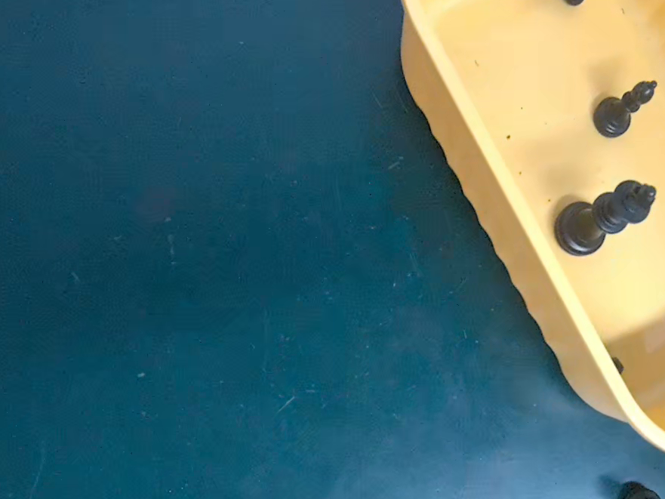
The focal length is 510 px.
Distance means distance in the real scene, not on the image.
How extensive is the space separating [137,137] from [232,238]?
0.06 meters

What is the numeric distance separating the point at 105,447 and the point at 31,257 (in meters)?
0.08

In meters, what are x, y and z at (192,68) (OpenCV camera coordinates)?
(-0.058, -0.074, 0.254)

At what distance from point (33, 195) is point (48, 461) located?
100 mm

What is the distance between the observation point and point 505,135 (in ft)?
0.80

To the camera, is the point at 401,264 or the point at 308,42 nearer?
the point at 401,264

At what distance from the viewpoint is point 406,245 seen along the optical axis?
239 millimetres

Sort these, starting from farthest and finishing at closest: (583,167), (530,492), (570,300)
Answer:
1. (583,167)
2. (530,492)
3. (570,300)

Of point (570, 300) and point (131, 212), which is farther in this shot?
point (131, 212)

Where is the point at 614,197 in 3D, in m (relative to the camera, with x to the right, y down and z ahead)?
(0.114, -0.020, 0.190)

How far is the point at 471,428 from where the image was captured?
22.3 centimetres

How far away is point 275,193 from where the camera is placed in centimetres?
24.3

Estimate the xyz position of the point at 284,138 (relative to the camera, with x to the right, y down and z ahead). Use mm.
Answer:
(-19, -46, 249)

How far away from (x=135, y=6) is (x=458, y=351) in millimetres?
203

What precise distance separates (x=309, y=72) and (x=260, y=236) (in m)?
0.08

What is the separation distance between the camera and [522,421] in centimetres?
22.3

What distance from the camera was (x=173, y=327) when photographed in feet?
0.76

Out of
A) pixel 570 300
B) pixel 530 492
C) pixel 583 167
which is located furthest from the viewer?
pixel 583 167

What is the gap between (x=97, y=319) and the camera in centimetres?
23.0

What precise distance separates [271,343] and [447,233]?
0.308 ft

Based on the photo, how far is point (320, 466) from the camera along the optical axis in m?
0.22

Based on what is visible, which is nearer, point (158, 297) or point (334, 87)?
point (158, 297)

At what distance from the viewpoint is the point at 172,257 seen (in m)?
0.24
